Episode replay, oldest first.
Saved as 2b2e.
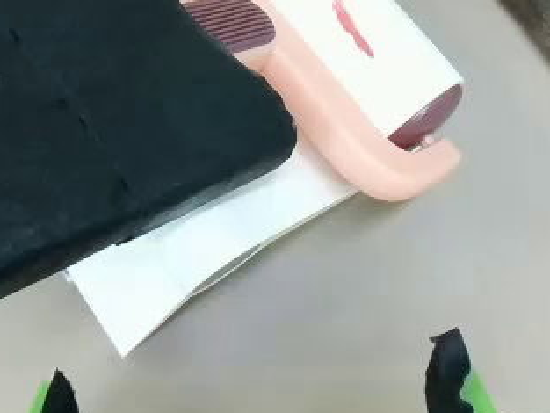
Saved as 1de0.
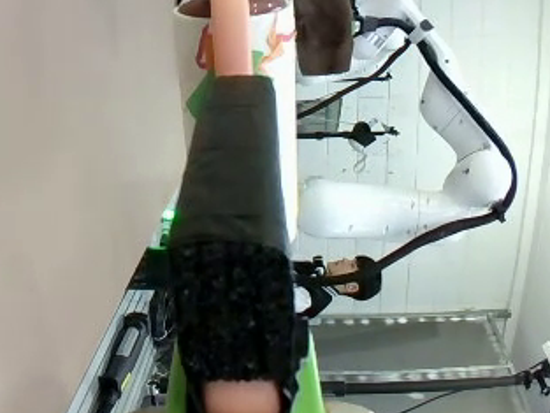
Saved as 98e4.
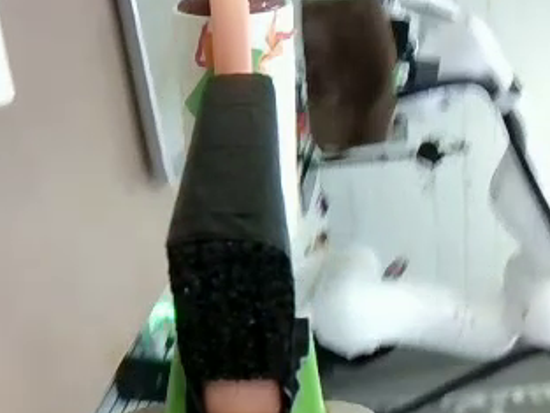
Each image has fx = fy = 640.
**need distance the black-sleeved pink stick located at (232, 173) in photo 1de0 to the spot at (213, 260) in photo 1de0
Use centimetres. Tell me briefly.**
Somewhere around 2.1 cm.

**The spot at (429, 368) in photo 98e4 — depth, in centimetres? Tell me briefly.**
I'd say 406.9 cm.

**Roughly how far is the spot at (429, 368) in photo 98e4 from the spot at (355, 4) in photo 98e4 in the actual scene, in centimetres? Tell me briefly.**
Around 379.7 cm, point to point.

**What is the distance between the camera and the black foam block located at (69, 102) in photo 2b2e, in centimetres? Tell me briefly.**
12.5 cm or so.

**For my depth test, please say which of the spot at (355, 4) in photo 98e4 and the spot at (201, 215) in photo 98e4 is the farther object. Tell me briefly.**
It would be the spot at (355, 4) in photo 98e4.

